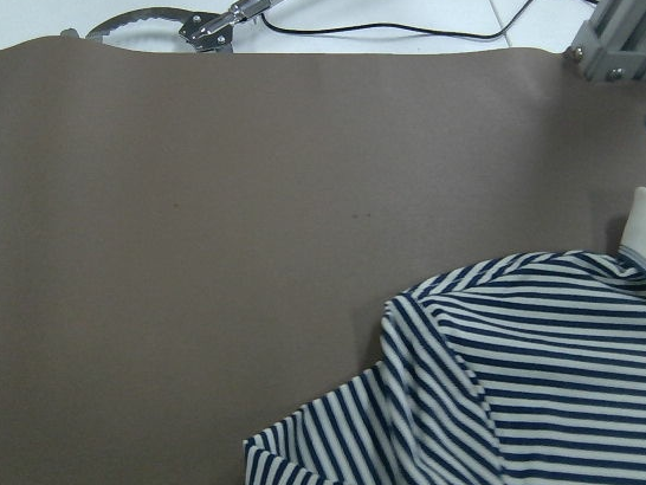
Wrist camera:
How far into the scene is the spot at x=103, y=230, counting from the camera?
263 millimeters
Who's farther from the camera here, the spot at x=626, y=17 or the spot at x=486, y=385?
the spot at x=626, y=17
Tell me if the spot at x=247, y=327 is beyond 110 millimeters from the camera. Answer yes or no.
yes
Estimate the distance between the camera and the spot at x=540, y=185.
303 millimeters
